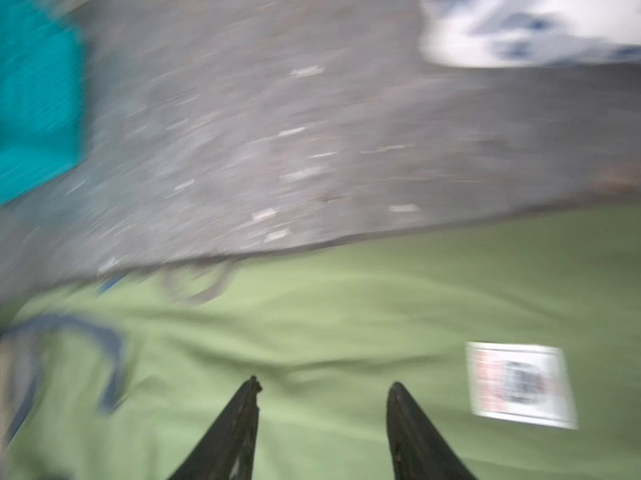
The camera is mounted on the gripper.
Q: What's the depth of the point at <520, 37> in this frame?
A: That's 0.147 m.
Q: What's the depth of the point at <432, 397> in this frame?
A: That's 0.185 m.
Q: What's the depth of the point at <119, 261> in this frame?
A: That's 0.330 m.
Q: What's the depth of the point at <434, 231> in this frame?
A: That's 0.193 m.
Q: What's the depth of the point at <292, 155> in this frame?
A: That's 0.246 m.
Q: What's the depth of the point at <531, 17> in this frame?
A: That's 0.139 m.
